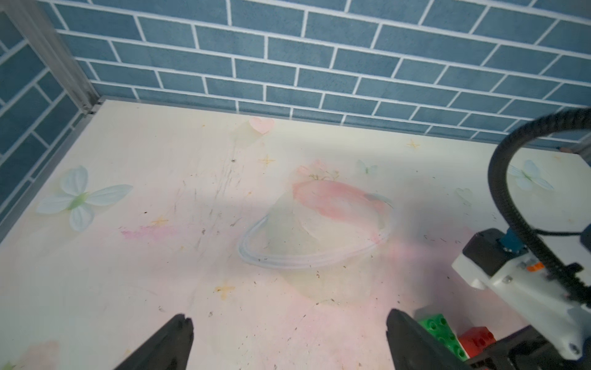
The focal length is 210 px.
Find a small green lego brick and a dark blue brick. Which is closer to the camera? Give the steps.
Small green lego brick: pixel (436, 325), depth ≈ 25.3 cm
Dark blue brick: pixel (399, 40), depth ≈ 34.9 cm
Compare the depths: 25.3 < 34.9
Closer to the camera: small green lego brick
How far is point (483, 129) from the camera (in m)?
0.486
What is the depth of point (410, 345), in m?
0.072
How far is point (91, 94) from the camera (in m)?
0.431
